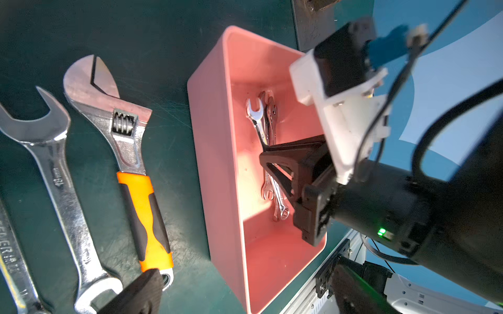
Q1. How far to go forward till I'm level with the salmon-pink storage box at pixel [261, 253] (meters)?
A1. 0.106 meters along the approach axis.

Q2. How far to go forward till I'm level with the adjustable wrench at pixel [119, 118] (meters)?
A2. 0.081 meters along the approach axis.

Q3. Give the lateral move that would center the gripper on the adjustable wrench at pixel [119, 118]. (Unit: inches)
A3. I'd say 4.1 inches left.

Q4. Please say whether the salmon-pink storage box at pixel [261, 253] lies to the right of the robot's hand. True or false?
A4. True.

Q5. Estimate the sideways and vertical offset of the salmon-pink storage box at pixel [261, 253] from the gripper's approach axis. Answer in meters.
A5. It's 0.017 meters right and 0.129 meters down.

